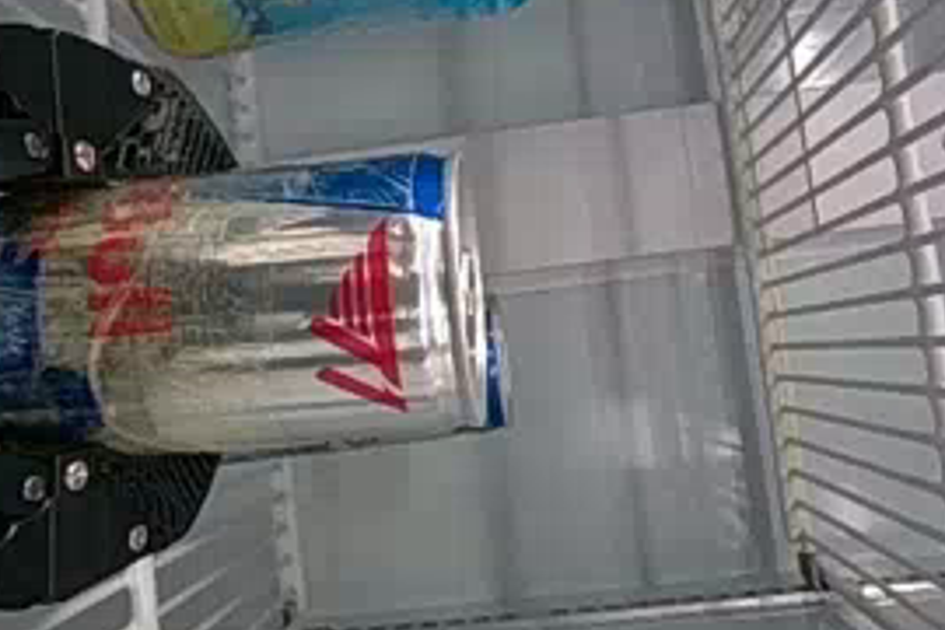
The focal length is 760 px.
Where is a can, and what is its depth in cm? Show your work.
Position in the image: (225, 313)
Edges: (147, 184), (173, 449)
Size in the image = sqrt((173 - 147)**2 + (449 - 184)**2) = 266 px
Actual size ~ 5.0 cm
Distance = focal length * actual size / size in the image = 760 * 5.0 / 266 = 14.3 cm
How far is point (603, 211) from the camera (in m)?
0.436
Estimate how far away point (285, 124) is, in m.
0.461
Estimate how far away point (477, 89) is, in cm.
45.8
